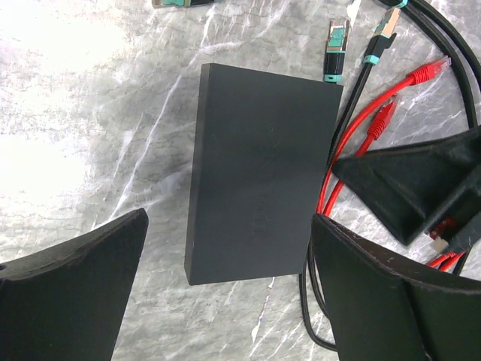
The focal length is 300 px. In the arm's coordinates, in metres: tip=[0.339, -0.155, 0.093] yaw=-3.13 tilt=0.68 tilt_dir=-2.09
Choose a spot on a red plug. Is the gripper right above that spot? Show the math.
Red plug: pixel (430, 71)
Going straight down, the gripper lands at: (200, 185)
Gap right in the picture ~ 0.209 m
Gap up in the picture ~ 0.080 m
Picture right, in the arm's axes = (cos(yaw), sin(yaw)) = (cos(-3.13), sin(-3.13)) = (-1.000, -0.012)
Picture up, in the arm's axes = (-sin(yaw), cos(yaw)) = (0.012, -1.000)
Move = gap right * picture right + gap up * picture up = 0.209 * (-1.000, -0.012) + 0.080 * (0.012, -1.000) = (-0.208, -0.083) m
New position = tip + move = (0.339, -0.155) + (-0.208, -0.083) = (0.131, -0.238) m
Length of the move = sqrt((-0.208)**2 + (-0.083)**2) = 0.224 m
Lined up (within 0.02 m)? 0.224 >= 0.02, so no
